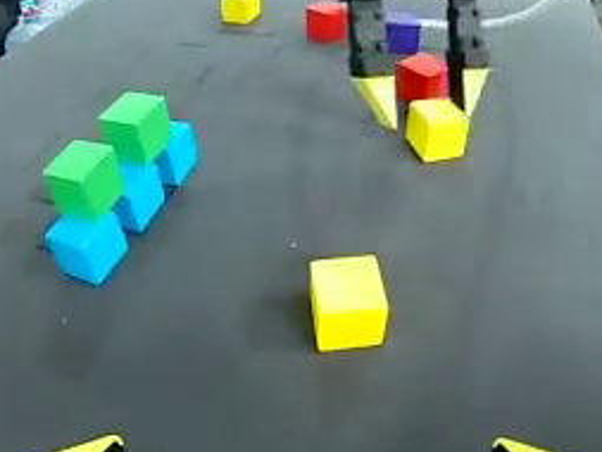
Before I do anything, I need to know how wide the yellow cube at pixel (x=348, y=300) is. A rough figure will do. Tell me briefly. Close to 32 mm.
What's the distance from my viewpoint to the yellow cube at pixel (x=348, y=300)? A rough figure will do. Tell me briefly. Depth: 211 mm.
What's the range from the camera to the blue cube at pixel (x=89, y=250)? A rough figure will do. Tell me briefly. Estimated at 241 mm.
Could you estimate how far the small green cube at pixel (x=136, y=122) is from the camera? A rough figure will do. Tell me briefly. The depth is 255 mm.
